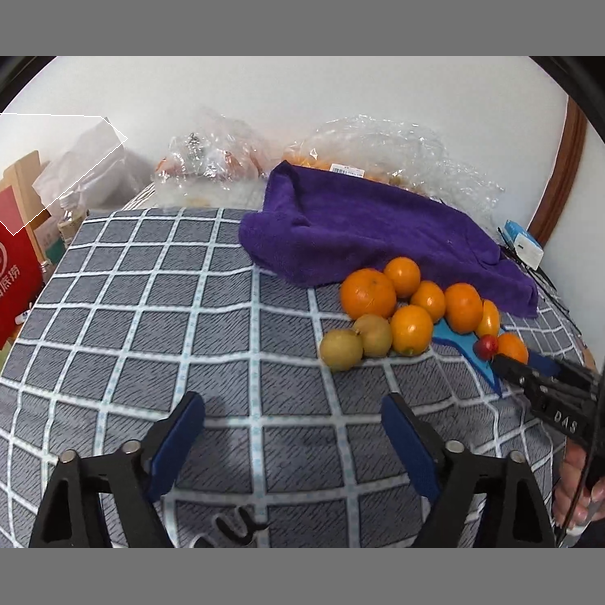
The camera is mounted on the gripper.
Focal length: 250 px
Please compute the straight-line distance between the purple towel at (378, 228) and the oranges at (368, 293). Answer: 6.1 inches
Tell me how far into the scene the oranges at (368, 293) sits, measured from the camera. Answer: 6.4 inches
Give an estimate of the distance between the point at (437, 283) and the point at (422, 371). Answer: 3.9 inches
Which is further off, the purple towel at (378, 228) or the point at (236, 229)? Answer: The purple towel at (378, 228)
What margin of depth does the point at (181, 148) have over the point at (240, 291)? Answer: 3.8 inches
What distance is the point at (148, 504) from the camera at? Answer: 1.5 inches
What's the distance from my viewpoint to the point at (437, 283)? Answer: 8.3 inches
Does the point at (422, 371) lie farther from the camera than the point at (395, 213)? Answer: No
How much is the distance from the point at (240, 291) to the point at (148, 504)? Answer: 5.9 inches
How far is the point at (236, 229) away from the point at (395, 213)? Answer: 9.5 inches
